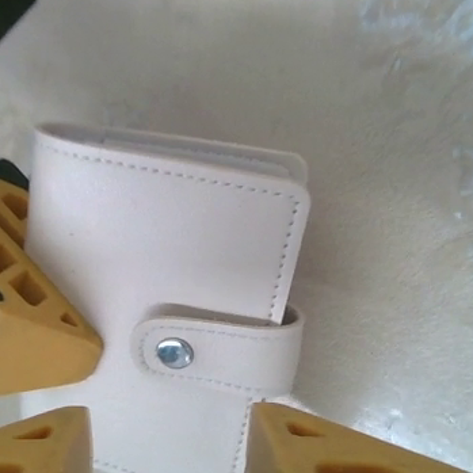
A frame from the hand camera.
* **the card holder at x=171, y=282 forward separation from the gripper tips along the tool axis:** 5.2 centimetres.
